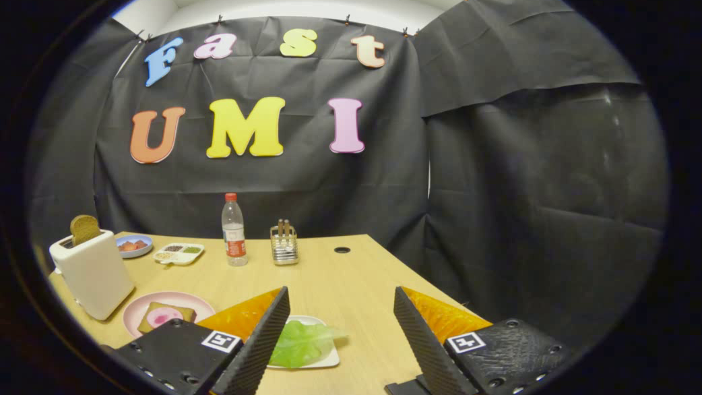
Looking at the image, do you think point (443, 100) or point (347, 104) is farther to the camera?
point (347, 104)

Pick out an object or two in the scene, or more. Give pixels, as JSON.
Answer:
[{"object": "toaster", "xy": [93, 273]}]

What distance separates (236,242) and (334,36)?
129.8 cm

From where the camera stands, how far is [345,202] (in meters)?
1.061

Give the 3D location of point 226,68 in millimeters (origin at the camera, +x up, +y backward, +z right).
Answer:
(750, -770, -637)

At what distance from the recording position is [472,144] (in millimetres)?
753

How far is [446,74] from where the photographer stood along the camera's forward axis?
2.637 feet

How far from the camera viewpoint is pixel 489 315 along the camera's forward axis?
1.993ft

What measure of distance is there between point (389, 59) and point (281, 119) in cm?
74.1

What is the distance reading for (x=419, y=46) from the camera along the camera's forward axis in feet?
3.087

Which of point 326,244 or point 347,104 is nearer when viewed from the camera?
point 326,244

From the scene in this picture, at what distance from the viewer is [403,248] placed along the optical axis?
1.096 meters

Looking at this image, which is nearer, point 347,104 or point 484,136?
point 484,136

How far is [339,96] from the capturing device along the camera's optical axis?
983mm

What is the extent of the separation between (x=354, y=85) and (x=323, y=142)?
1.308ft

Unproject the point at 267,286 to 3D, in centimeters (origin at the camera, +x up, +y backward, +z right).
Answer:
(-25.2, -46.2, -20.3)

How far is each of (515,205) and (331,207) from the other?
2.621 feet

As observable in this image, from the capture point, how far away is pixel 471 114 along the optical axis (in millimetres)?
723
